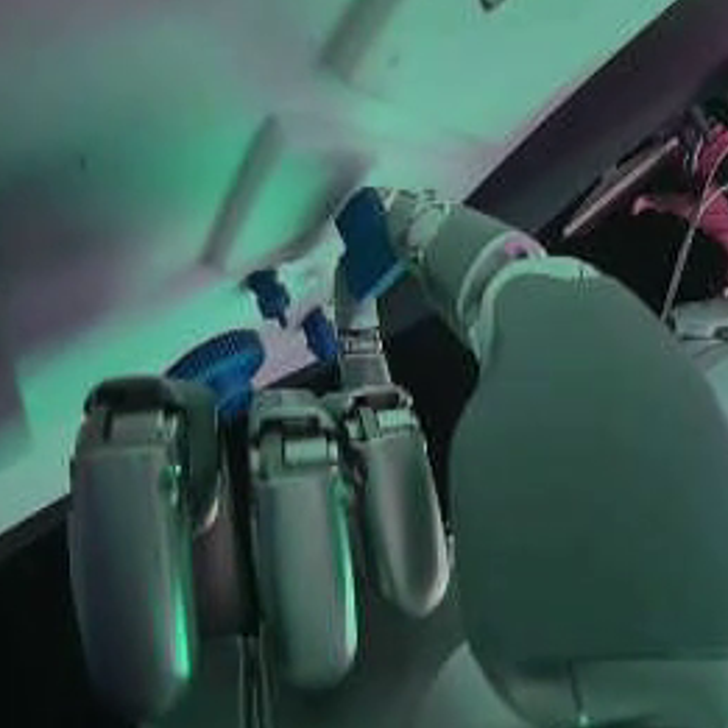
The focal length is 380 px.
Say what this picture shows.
A grey robotic hand with jointed fingers pinches a small blue object near other blue parts, over a pale surface lit in green.
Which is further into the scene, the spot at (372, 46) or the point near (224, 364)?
point near (224, 364)
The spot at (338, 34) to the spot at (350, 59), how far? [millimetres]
6
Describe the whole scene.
A grey mechanical hand fills much of the view, with a blue piece held between its thumb and a finger. Nearby are a round blue part with a ridged edge and some smaller blue pieces, against a pale surface tinted green. The right side shows a dark area with some reddish-pink shapes and a thin cable.
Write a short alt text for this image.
A robotic hand holds a small blue piece under green light.
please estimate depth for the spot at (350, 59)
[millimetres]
81
